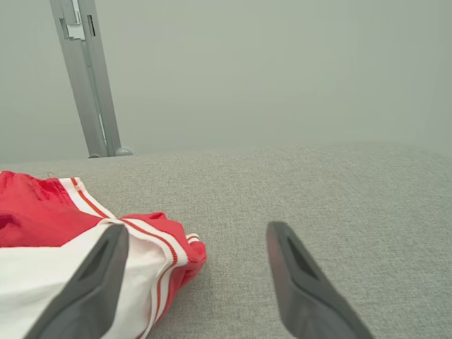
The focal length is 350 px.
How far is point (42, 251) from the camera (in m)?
0.180
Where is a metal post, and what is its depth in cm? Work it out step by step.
Position in the image: (86, 58)
Endpoints: (63, 57), (102, 49)
Size in the image = sqrt((102 - 63)^2 + (57 - 49)^2) = 40 px
Physical size: about 7.4 cm
Depth = focal length * physical size / size in the image = 350 * 7.4 / 40 = 64.8 cm
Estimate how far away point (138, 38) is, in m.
0.646
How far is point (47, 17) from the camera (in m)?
0.614
